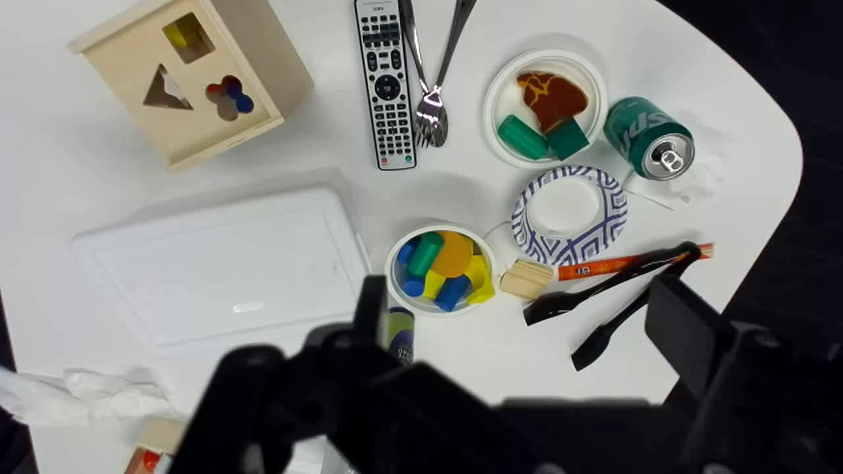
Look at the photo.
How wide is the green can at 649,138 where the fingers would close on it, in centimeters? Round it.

7 cm

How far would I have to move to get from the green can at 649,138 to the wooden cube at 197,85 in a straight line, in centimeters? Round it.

45 cm

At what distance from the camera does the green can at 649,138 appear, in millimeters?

510 mm

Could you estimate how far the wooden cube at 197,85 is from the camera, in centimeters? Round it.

45 cm

